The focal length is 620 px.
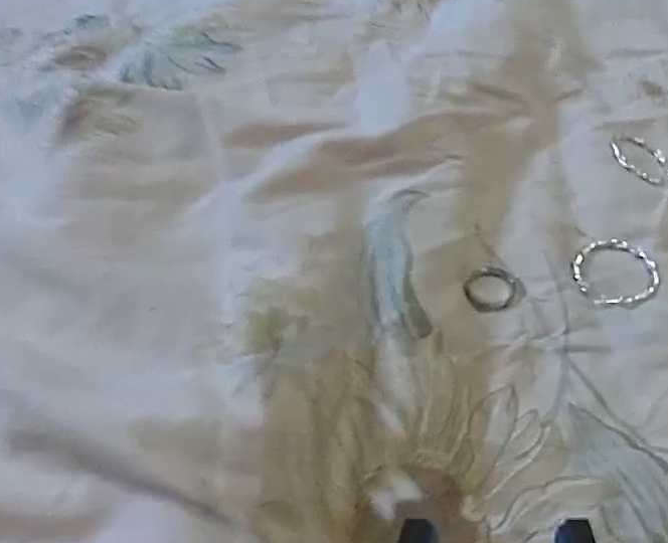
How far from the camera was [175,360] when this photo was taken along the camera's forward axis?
0.200 meters

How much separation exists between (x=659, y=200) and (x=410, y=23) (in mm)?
211

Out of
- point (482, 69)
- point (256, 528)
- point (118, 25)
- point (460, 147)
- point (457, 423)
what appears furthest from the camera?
point (118, 25)

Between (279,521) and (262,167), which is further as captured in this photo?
(262,167)

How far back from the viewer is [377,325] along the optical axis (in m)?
0.222

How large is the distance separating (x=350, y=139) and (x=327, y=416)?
133 millimetres

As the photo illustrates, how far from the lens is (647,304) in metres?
0.240

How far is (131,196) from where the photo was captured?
0.266 metres

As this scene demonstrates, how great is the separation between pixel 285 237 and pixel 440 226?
0.066 m

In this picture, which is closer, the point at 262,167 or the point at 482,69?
the point at 262,167

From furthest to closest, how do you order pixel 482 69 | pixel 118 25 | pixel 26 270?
pixel 118 25 → pixel 482 69 → pixel 26 270

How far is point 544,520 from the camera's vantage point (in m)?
0.179

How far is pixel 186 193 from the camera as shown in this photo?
0.267 meters

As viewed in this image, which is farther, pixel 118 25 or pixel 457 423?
pixel 118 25

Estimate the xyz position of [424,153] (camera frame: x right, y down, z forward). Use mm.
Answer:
(39, -54, 279)

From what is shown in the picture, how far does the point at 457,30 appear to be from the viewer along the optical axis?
1.156 feet

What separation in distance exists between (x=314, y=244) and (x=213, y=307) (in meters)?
0.047

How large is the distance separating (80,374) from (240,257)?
7.3cm

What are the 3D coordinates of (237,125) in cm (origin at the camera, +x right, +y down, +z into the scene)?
(-4.9, -7.2, 29.8)

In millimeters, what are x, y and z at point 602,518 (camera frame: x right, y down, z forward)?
(86, 81, 177)

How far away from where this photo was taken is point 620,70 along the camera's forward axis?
37.3 cm

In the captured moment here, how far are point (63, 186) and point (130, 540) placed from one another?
0.570ft

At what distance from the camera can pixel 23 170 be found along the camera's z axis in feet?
0.959
